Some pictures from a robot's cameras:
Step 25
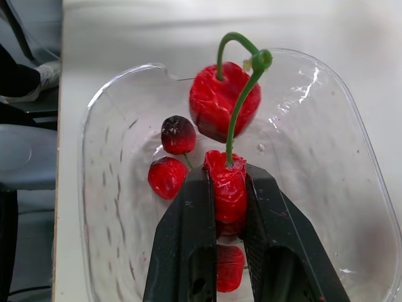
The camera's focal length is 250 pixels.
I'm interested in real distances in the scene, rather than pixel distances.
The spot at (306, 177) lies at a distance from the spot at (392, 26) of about 188 millimetres.
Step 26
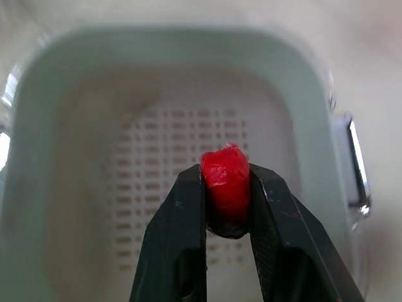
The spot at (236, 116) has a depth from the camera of 166 millimetres.
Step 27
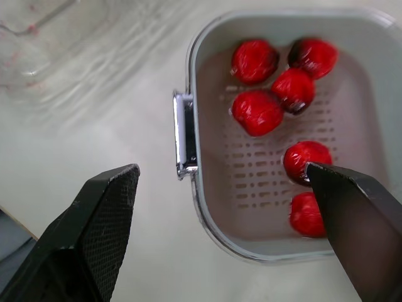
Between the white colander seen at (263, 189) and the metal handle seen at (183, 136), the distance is 84 millimetres.
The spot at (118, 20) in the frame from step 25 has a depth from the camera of 240 millimetres.
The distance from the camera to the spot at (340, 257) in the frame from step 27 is 76 millimetres.
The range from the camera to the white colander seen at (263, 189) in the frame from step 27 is 183 millimetres.
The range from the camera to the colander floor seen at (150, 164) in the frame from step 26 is 161 millimetres.
